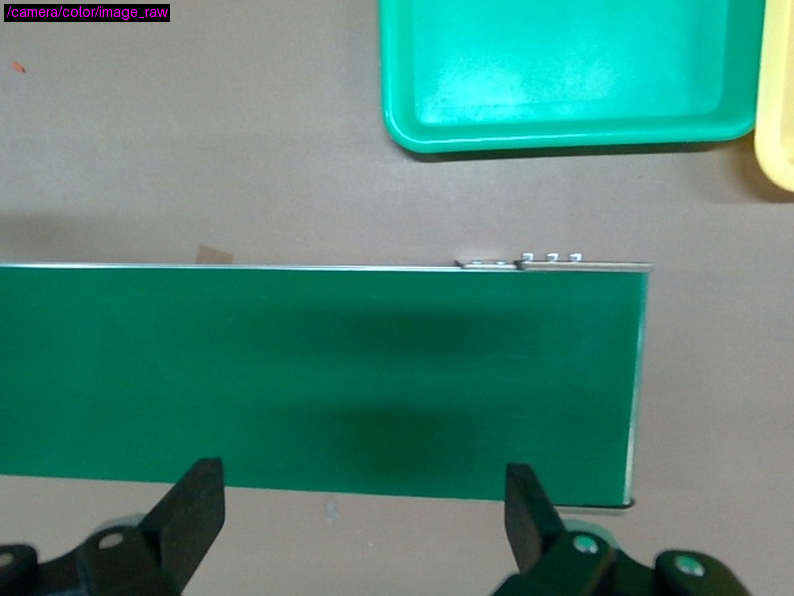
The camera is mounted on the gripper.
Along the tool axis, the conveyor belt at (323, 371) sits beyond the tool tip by 14.3 centimeters.
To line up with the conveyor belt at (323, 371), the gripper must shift left.
